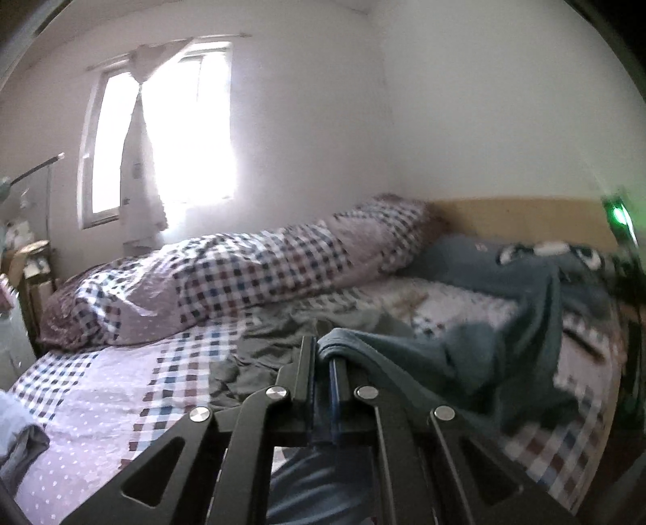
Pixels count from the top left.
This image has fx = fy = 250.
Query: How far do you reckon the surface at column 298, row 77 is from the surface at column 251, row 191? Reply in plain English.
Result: Going straight from the surface at column 298, row 77 to the surface at column 251, row 191 covers 0.872 m.
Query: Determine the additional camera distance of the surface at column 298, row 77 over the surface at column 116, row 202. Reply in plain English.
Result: Relative to the surface at column 116, row 202, the surface at column 298, row 77 is further back by 0.195 m.
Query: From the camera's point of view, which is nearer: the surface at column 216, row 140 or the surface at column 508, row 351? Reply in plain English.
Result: Looking at the surface at column 216, row 140 and the surface at column 508, row 351, the camera sits closer to the surface at column 508, row 351.
